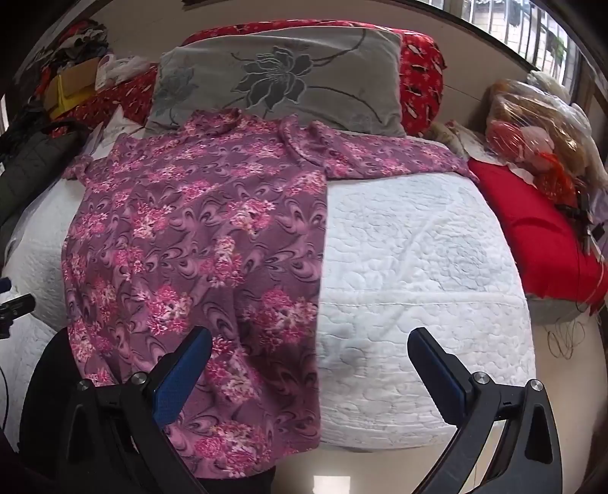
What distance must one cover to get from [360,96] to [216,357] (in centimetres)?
50.9

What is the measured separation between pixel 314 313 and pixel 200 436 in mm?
144

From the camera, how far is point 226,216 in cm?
24.9

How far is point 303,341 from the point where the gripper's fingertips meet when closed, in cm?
7.1

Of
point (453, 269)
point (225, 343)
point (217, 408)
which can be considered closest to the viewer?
point (217, 408)

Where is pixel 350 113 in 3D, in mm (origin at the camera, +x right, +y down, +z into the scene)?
(89, -308, 417)

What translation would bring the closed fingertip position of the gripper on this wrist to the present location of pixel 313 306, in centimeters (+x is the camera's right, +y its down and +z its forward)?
(0.3, 0.4, 7.4)

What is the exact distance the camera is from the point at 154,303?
0.18m

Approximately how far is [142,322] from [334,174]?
297 mm

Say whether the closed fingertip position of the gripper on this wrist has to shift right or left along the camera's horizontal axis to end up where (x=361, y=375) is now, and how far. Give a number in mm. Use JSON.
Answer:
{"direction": "right", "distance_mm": 47}

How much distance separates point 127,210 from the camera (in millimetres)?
241

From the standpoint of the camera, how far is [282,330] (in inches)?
7.64

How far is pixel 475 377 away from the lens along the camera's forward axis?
0.06 m

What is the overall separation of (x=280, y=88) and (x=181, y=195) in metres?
0.32

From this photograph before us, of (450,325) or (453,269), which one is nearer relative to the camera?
(450,325)

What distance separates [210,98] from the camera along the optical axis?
1.289ft

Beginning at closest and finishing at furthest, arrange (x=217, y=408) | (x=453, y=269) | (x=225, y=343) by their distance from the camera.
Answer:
1. (x=217, y=408)
2. (x=225, y=343)
3. (x=453, y=269)

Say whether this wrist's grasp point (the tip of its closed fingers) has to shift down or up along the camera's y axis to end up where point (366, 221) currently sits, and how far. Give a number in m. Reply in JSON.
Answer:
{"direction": "up", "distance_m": 0.082}

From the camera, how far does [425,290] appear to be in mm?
220

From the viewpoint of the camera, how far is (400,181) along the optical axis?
1.080 feet

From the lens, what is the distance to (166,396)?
6.1 centimetres

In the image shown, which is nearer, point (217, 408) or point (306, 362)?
point (217, 408)

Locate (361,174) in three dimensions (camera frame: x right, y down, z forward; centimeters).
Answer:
(8.0, -12.7, 32.3)

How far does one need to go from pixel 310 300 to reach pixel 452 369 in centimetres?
14.6

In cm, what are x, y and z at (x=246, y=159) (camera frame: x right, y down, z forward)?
(-9.5, -15.4, 32.6)

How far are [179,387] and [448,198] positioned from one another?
1.307 ft

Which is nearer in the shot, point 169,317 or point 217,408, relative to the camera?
point 217,408
